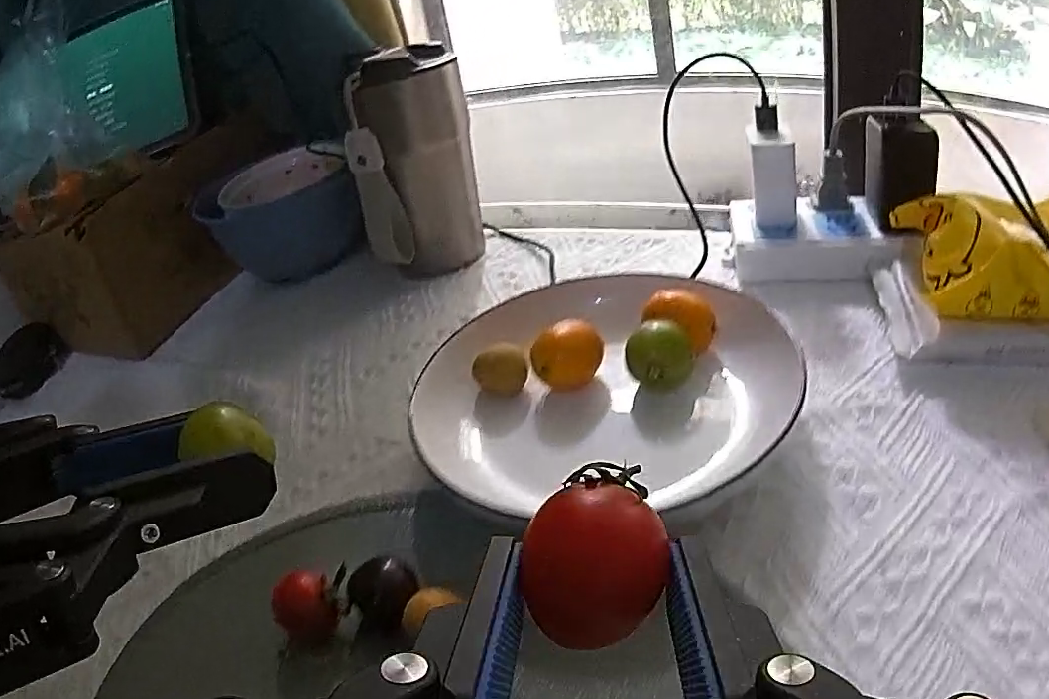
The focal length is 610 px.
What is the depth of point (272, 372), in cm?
36.7
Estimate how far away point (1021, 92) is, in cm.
130.1
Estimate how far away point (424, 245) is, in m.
0.416
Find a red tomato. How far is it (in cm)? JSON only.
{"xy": [593, 557], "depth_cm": 10.7}
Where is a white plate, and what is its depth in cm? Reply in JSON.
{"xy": [505, 454], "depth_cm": 27.4}
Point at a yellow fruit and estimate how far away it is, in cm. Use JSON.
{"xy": [565, 356], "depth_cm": 28.5}
